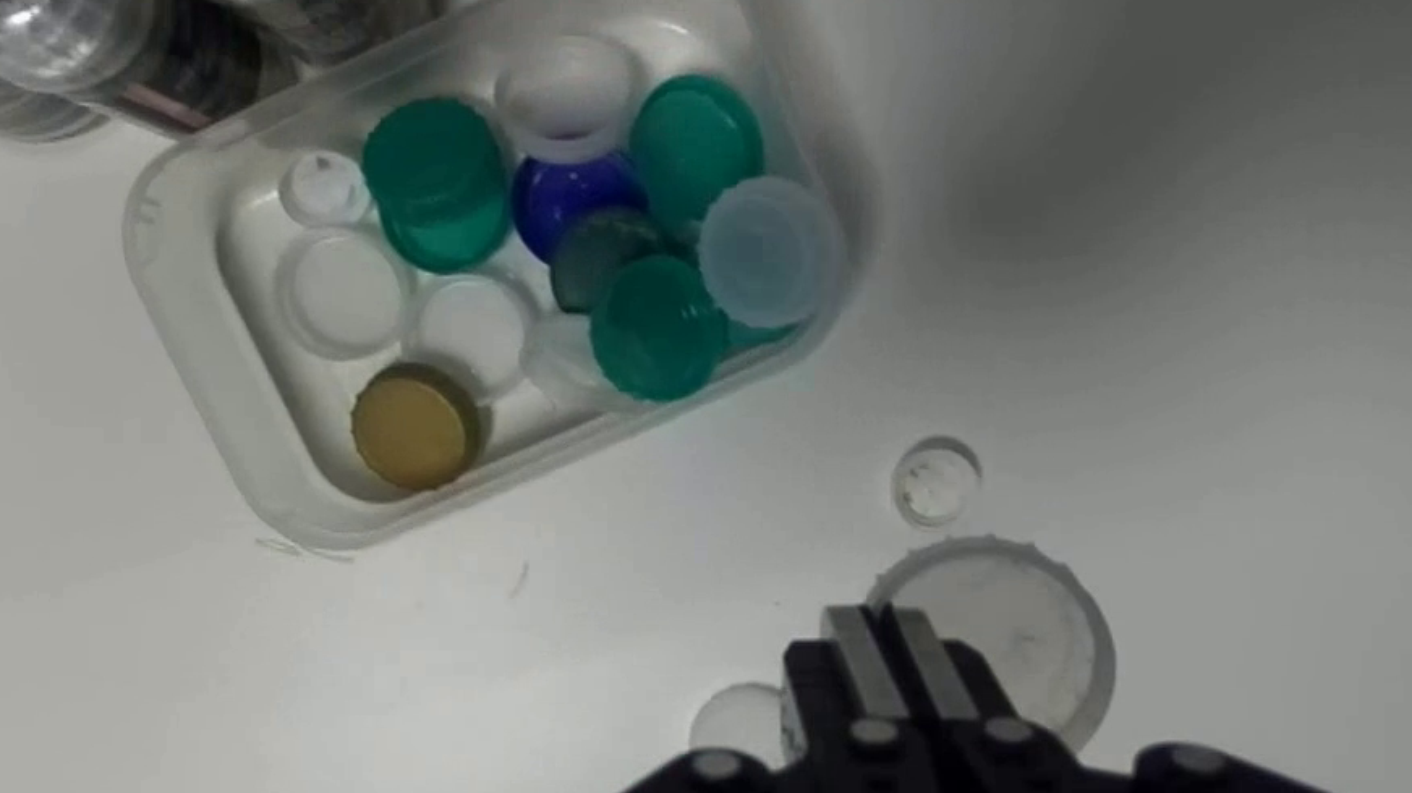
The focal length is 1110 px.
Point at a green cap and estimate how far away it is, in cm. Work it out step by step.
Position in the image: (659, 327)
Edge pixels: (620, 274), (694, 392)
Size in the image = √((694 − 620)² + (392 − 274)²) = 139 px
Physical size ≈ 3.9 cm
Depth = focal length × physical size ÷ size in the image = 1110 × 3.9 ÷ 139 = 31.1 cm
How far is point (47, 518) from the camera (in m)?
0.362
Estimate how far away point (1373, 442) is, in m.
0.357
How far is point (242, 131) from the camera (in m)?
0.307
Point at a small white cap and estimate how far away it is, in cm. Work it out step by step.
Position in the image: (565, 93)
Edge pixels: (494, 100), (635, 100)
Size in the image = 635 − 494 = 141 px
Physical size ≈ 4.1 cm
Depth = focal length × physical size ÷ size in the image = 1110 × 4.1 ÷ 141 = 32.3 cm
